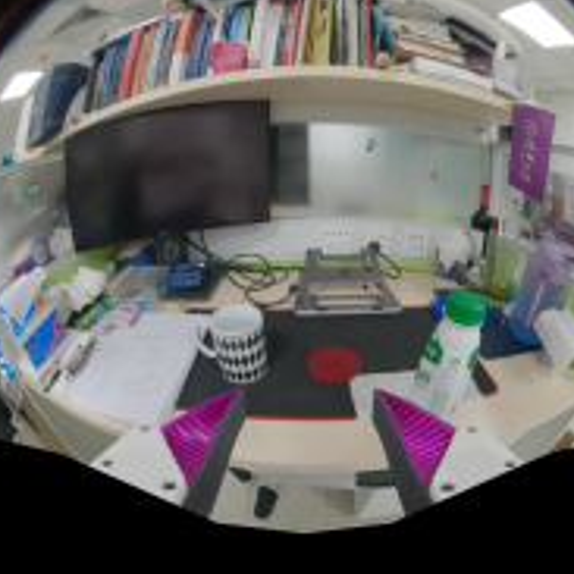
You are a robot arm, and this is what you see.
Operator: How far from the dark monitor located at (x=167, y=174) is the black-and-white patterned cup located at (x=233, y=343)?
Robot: 46.3 centimeters.
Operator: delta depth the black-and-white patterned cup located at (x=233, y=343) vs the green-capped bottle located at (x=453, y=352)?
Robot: 15.7 centimeters.
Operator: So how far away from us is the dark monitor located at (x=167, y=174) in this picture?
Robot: 57.8 centimeters.
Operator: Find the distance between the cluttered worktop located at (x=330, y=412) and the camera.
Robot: 34.3 centimeters.
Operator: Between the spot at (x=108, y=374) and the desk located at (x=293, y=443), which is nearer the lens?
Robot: The desk located at (x=293, y=443).
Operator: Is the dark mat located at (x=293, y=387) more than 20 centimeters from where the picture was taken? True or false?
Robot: True.
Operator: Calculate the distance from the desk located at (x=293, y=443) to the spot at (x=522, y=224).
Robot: 69.9 centimeters.
